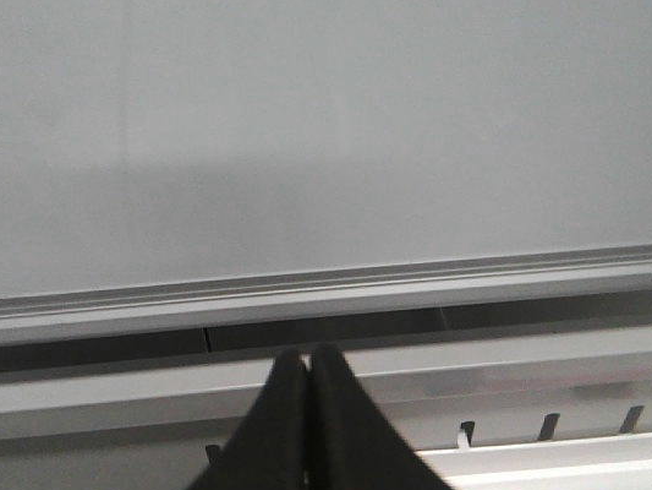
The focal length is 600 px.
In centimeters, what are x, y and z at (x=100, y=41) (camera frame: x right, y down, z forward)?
(-6.7, -6.1, 17.6)

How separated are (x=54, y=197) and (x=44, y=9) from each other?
0.065m

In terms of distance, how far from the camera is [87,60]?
179 mm

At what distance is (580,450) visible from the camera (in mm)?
306

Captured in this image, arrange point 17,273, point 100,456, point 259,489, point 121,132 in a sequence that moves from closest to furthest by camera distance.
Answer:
point 259,489 < point 121,132 < point 17,273 < point 100,456

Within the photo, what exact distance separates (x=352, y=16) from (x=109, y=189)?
10.1cm

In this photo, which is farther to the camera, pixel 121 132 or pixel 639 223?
pixel 639 223

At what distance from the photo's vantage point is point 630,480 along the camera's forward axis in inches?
11.45

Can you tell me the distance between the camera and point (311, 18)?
181mm

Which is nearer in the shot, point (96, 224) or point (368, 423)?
point (368, 423)

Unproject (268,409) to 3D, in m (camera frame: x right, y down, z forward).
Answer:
(-0.008, 0.024, 0.089)

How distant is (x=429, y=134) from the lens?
0.210 meters

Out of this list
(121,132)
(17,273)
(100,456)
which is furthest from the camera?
(100,456)

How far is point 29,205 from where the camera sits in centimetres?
20.7

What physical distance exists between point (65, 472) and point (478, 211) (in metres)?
0.237

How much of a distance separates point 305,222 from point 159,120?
0.066 m

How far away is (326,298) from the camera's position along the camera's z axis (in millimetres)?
222

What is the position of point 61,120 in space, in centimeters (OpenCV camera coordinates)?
(-8.4, -4.0, 18.9)

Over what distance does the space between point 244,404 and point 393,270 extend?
95mm

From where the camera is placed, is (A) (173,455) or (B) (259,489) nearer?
(B) (259,489)

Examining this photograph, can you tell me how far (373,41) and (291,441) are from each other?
0.141m

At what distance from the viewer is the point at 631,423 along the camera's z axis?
30.7 centimetres

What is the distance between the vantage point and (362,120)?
20.4 cm
